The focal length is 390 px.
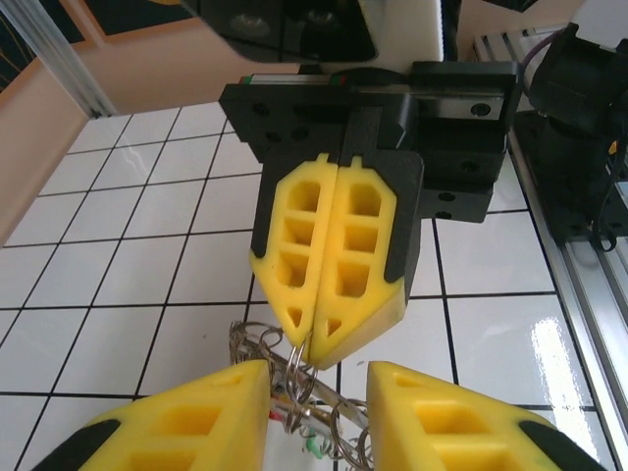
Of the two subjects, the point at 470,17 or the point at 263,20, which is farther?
the point at 470,17

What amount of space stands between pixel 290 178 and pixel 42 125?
75.2 centimetres

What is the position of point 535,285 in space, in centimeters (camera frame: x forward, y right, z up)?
(36.0, 20.9, -4.4)

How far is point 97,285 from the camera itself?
0.475m

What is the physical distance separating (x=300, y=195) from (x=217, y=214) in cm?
39.6

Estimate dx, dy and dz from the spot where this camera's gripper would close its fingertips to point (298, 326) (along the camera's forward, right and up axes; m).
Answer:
(0.026, -0.006, 0.007)

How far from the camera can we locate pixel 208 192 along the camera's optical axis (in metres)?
0.535

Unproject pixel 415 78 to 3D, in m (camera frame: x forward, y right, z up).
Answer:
(0.125, 0.033, 0.051)

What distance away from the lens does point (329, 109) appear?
13.0 cm

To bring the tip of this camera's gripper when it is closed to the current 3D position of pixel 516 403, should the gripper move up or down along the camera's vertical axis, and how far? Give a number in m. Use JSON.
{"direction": "down", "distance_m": 0.098}

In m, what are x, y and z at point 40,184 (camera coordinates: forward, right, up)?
(0.642, -0.454, 0.088)

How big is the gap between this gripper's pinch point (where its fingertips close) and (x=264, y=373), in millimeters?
14

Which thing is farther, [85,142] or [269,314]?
[85,142]

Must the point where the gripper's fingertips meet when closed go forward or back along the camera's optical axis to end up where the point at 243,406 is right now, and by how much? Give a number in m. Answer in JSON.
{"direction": "back", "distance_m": 0.025}

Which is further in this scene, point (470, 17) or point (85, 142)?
point (85, 142)

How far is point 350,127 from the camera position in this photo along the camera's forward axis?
123 millimetres

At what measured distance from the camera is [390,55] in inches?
4.81

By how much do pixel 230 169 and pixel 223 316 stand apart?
23.4cm

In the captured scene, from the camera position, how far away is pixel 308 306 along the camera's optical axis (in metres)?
0.119

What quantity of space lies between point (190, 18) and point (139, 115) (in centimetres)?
19.2

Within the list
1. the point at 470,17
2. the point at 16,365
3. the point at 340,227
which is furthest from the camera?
the point at 470,17

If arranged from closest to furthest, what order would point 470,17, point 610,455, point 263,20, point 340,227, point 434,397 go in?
point 434,397 < point 263,20 < point 340,227 < point 610,455 < point 470,17

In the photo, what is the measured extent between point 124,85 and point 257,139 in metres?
0.746

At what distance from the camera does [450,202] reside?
0.525ft

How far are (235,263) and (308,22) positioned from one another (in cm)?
37.4

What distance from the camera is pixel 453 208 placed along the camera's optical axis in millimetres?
163

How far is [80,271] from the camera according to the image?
49.5 centimetres
